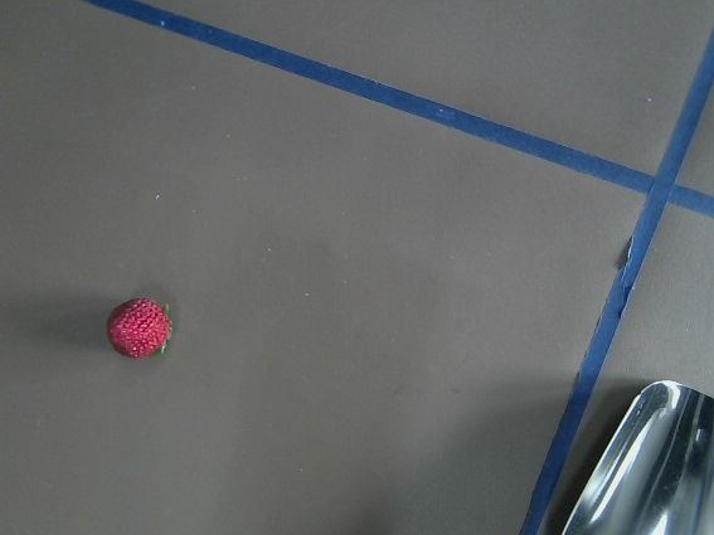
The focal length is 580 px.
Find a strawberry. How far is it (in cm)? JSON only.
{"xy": [137, 321], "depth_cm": 30.4}
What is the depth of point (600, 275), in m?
0.31
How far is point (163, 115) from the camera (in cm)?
32.6
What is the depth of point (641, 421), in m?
0.29
